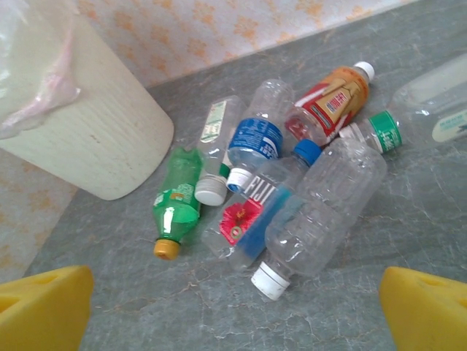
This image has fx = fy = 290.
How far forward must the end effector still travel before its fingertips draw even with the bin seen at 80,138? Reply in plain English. I'd say 338mm.
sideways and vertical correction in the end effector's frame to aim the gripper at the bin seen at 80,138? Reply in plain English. You'd move 235mm left and 68mm down.
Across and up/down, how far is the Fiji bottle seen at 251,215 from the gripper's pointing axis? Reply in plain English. Go 15mm right and 91mm down.
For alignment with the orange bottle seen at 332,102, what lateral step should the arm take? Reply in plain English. I'd say 105mm right.
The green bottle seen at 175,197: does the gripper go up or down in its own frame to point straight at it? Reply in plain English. You'd move down.
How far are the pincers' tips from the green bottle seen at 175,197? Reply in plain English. Looks like 280mm.
